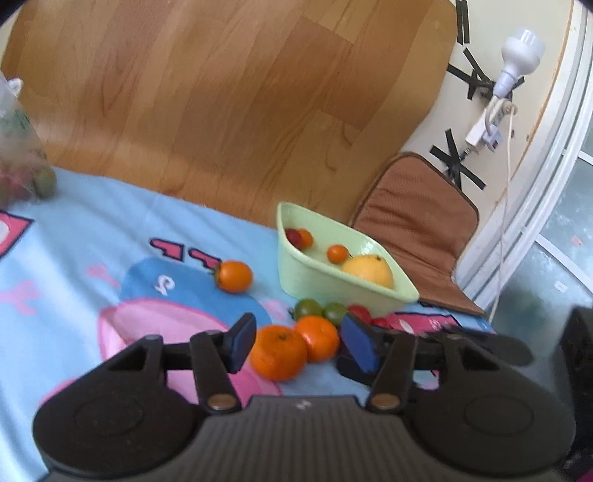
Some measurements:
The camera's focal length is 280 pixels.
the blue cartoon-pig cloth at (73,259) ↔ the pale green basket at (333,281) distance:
24.0 cm.
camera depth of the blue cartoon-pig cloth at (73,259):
17.1 cm.
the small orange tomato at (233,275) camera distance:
23.6 cm.
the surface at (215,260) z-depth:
27.9 cm.
